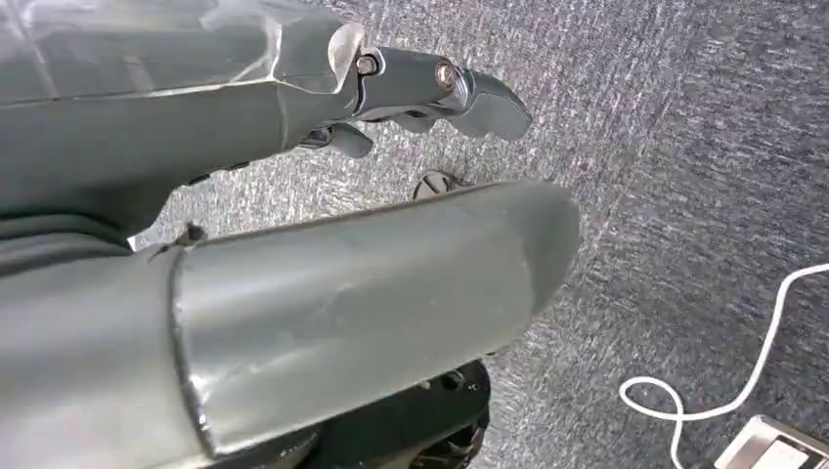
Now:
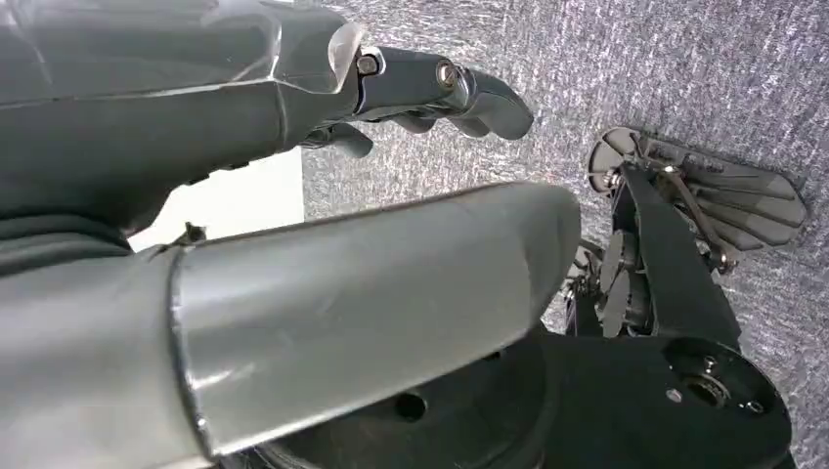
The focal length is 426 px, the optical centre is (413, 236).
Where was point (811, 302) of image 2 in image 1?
[555, 309]
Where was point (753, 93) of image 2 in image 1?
[521, 159]
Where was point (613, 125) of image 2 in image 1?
[431, 170]
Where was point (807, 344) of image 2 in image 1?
[553, 339]
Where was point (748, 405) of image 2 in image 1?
[472, 386]
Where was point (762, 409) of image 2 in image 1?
[478, 388]
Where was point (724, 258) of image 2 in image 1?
hidden
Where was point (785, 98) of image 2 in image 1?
[539, 165]
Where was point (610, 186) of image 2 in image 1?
hidden
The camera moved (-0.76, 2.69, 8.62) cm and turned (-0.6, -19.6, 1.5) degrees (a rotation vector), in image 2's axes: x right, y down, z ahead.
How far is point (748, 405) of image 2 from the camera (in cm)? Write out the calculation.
Same point in image 1: (472, 386)
Lens distortion: small
With the camera's turn undone = (472, 386) rotated by (0.6, 19.6, -1.5) degrees = (639, 395)
Parallax in x = 639 - 748 = -109 px
Pixels from centre = 639 - 413 = 226 px
Depth = (focal length * move right - pixels from centre * move ahead) / parallax = (426 * (-0.76) - 226 * 8.62) / (-109) = (-323.76 - 1948.12) / (-109) = -2271.88 / (-109) = 20.8 cm
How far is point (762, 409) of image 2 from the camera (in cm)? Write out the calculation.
Same point in image 1: (478, 388)
Lens distortion: small
With the camera's turn undone = (478, 388) rotated by (0.6, 19.6, -1.5) degrees = (646, 397)
Parallax in x = 646 - 762 = -116 px
Pixels from centre = 646 - 413 = 233 px
Depth = (focal length * move right - pixels from centre * move ahead) / parallax = (426 * (-0.76) - 233 * 8.62) / (-116) = (-323.76 - 2008.46) / (-116) = -2332.22 / (-116) = 20.1 cm
